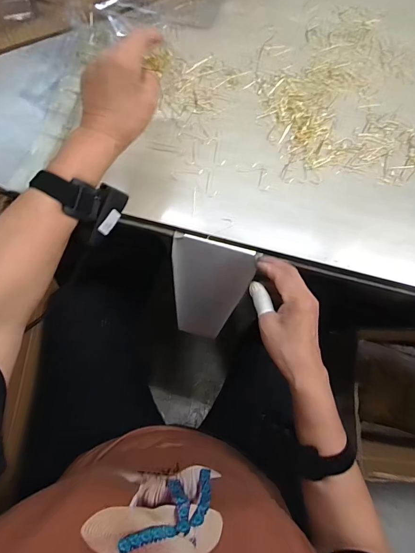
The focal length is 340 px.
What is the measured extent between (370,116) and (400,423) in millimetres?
1012

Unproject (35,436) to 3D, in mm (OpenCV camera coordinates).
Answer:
(-282, 261, 568)

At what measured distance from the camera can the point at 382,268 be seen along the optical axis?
431 millimetres

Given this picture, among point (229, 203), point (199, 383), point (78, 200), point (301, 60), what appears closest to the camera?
point (78, 200)

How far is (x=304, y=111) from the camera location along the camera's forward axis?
0.473 metres

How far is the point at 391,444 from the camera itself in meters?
1.207

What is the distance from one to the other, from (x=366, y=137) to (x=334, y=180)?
0.272 ft

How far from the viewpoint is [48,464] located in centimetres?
57.0

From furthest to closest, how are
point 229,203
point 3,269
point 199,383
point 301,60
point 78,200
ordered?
point 199,383 > point 301,60 > point 229,203 > point 78,200 > point 3,269

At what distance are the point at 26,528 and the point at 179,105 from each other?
485 millimetres

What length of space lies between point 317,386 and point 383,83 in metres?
0.440

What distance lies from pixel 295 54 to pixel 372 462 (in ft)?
4.293

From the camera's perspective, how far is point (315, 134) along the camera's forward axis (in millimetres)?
466

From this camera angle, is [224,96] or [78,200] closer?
[78,200]

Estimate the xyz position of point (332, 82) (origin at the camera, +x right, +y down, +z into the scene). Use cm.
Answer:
(18.2, -28.3, 48.6)

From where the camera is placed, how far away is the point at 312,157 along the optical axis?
45.9 cm

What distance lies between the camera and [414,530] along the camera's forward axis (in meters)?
1.096

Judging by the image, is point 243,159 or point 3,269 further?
point 243,159

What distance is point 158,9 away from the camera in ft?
1.657

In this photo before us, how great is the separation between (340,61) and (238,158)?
22.6cm

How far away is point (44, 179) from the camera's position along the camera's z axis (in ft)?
1.054

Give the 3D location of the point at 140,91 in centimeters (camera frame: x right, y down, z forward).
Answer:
(-6.8, -18.8, 34.1)

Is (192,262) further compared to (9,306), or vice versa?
(192,262)
